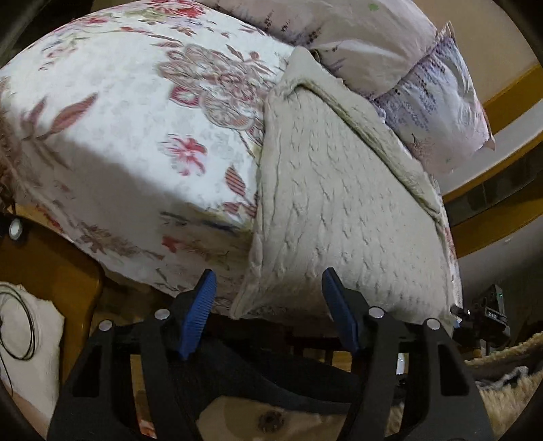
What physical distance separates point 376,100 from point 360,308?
58.8 cm

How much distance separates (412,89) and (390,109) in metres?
0.088

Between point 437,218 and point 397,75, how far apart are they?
0.338 meters

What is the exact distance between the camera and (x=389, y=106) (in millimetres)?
488

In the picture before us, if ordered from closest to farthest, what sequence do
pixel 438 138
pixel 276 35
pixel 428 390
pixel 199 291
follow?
pixel 428 390
pixel 199 291
pixel 276 35
pixel 438 138

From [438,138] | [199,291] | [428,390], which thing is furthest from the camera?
[438,138]

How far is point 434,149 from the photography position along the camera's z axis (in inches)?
21.20

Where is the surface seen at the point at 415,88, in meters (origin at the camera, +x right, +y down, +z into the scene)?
(0.362, -0.350, 0.427)

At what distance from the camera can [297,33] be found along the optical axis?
358mm

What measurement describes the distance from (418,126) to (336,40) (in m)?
0.325

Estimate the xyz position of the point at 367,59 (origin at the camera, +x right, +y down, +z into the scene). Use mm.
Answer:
(206, -361, 376)

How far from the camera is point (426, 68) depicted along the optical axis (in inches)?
14.38

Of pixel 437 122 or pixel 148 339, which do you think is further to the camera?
pixel 437 122

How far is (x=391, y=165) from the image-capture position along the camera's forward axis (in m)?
0.315

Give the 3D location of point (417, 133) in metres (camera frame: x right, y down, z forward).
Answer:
(0.405, -0.260, 0.520)

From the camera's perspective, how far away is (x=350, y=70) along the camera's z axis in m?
0.414

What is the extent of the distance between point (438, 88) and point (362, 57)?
0.745 ft

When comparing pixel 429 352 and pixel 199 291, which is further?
pixel 199 291

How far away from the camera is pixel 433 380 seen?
4.3 cm

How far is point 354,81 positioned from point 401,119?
0.582 ft

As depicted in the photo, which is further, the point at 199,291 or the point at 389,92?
the point at 389,92

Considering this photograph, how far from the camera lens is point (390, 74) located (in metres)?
0.392

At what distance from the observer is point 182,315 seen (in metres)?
0.075
